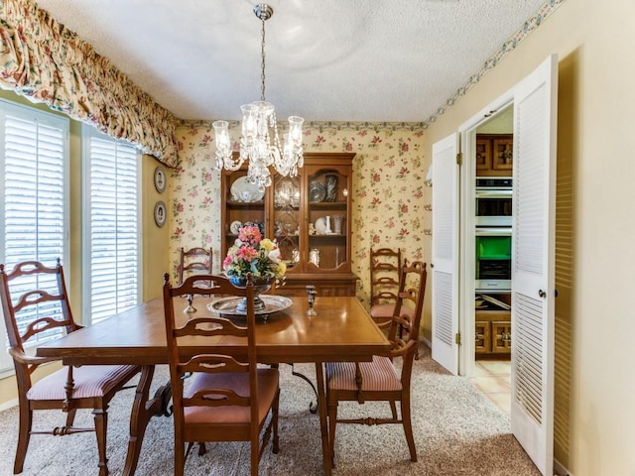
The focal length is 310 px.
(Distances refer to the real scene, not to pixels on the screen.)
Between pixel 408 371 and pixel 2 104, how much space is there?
10.2 feet

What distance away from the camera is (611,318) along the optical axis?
135 cm

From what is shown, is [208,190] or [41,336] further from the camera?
[208,190]

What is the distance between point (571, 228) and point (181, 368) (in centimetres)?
199

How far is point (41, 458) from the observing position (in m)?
1.72

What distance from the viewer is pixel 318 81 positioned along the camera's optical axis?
8.69ft

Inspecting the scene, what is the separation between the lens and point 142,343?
1389 mm

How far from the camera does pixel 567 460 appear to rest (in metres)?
1.59

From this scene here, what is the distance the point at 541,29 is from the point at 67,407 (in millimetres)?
3287

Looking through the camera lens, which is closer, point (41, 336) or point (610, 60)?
point (610, 60)

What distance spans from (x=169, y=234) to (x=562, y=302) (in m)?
3.69

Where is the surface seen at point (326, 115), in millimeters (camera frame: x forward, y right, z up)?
(3451, 106, 1373)

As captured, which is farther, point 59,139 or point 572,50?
point 59,139

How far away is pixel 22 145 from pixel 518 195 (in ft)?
11.1

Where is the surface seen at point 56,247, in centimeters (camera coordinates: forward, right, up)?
(241, -204, -7)

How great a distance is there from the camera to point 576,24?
1544 mm

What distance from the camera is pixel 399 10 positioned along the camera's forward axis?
70.3 inches

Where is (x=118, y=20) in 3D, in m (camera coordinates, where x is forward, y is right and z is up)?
(1.90, -1.23, 1.34)

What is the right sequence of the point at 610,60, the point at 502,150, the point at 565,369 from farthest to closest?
the point at 502,150 → the point at 565,369 → the point at 610,60

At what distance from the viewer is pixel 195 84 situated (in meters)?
2.74

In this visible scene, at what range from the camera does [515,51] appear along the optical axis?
2062 mm

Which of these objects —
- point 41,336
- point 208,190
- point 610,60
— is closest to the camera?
point 610,60

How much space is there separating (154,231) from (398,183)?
284 cm
